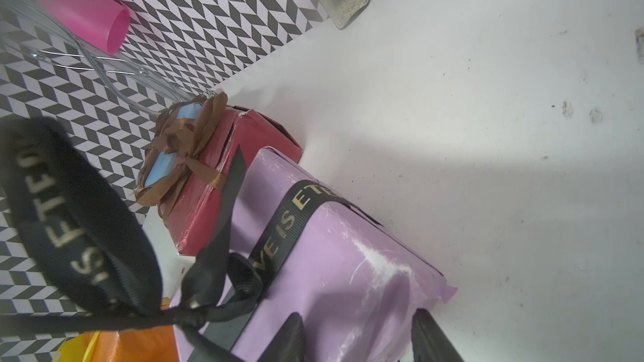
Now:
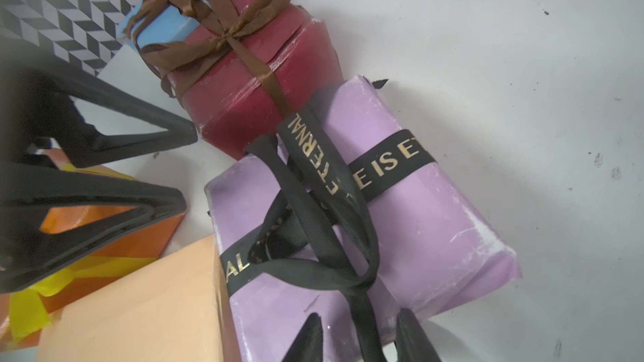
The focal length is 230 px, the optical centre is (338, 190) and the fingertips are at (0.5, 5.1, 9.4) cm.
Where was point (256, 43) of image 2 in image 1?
[208, 153]
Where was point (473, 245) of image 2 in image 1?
[368, 279]
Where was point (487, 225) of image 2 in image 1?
[381, 249]
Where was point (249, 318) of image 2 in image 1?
out of view
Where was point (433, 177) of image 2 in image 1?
[324, 219]
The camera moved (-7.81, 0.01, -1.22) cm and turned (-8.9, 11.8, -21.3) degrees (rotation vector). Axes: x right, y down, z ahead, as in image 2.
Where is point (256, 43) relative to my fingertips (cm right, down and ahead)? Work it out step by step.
Match in image 1: (208, 153)
Lens distortion: small
Corrected for the turn = (208, 153) rotated by (8.9, -11.8, 21.3) degrees = (163, 41)
Parallax in x = 163 − 256 = -93 px
Pixels from centre = 163 − 338 = -175 px
Depth = (focal length × move right − pixels from centre × move ahead) / parallax = (230 × (-7.81) − (-175) × (-1.22)) / (-93) = (-1796.3 − 213.5) / (-93) = -2009.8 / (-93) = 21.6 cm
Right of the camera ≈ -7.8 cm
Down from the camera ≈ -12.9 cm
Offset = (right, down, depth) − fingertips = (-7.8, -12.9, 21.6) − (0.5, 5.1, 9.4) = (-8.3, -18.0, 12.2) cm
Between the fingers? no
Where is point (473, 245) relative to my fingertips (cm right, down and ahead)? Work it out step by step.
Match in image 1: (368, 279)
Lens distortion: small
Corrected for the turn = (368, 279) rotated by (8.9, -11.8, 21.3) degrees = (294, 237)
Parallax in x = 294 − 473 = -179 px
Pixels from centre = 294 − 338 = -44 px
Depth = (focal length × move right − pixels from centre × move ahead) / parallax = (230 × (-7.81) − (-44) × (-1.22)) / (-179) = (-1796.3 − 53.68) / (-179) = -1849.98 / (-179) = 10.3 cm
Right of the camera ≈ 6.0 cm
Down from the camera ≈ 2.3 cm
Offset = (right, down, depth) − fingertips = (6.0, 2.3, 10.3) − (0.5, 5.1, 9.4) = (5.5, -2.8, 0.9) cm
Between the fingers? no
